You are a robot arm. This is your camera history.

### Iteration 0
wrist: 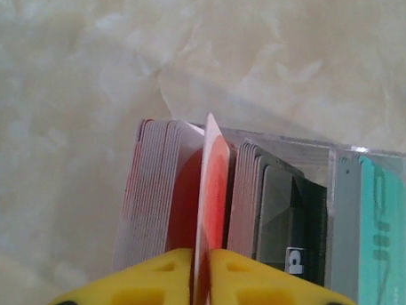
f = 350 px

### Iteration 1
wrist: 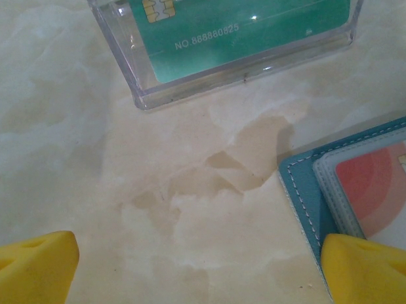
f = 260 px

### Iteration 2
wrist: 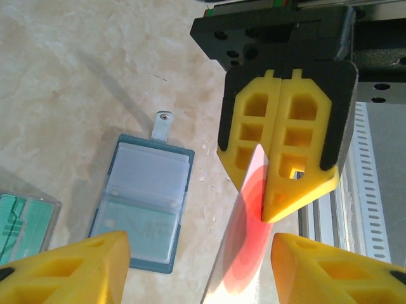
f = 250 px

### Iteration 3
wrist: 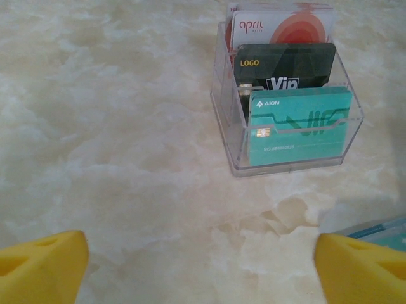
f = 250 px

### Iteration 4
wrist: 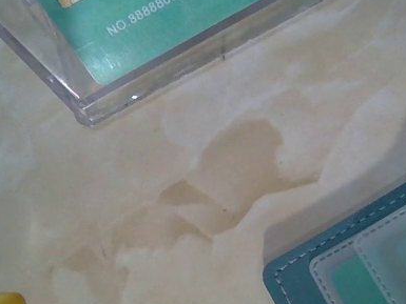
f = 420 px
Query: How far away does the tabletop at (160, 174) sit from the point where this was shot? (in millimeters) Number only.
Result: 128
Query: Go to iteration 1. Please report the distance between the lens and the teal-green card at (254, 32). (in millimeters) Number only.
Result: 107
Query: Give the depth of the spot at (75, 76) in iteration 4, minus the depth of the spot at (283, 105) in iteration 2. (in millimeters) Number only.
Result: 29
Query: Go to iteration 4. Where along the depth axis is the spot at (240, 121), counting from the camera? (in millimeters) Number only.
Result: 126
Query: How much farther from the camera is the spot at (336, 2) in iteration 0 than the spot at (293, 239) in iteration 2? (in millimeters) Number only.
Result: 120
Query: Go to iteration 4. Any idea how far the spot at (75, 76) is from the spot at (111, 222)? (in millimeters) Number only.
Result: 46
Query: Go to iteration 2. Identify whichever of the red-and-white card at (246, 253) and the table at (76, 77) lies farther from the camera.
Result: table
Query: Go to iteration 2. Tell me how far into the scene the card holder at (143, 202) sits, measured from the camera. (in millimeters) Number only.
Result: 306
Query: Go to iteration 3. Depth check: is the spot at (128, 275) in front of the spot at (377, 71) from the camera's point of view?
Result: Yes.
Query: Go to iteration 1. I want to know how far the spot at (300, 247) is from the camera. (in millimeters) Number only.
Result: 100
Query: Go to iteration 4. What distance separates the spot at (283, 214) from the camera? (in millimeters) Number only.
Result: 114
